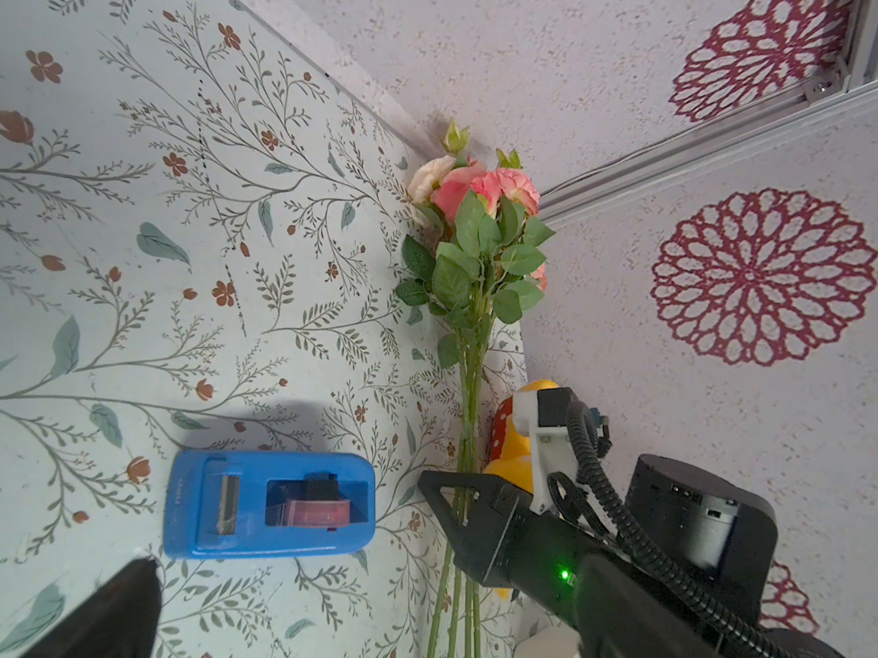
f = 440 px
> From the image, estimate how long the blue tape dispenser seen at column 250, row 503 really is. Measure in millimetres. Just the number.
115
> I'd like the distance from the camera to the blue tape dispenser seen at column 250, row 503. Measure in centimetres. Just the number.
22.9
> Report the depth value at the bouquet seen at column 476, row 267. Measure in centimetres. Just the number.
43.8
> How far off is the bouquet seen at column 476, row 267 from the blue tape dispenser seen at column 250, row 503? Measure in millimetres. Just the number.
303
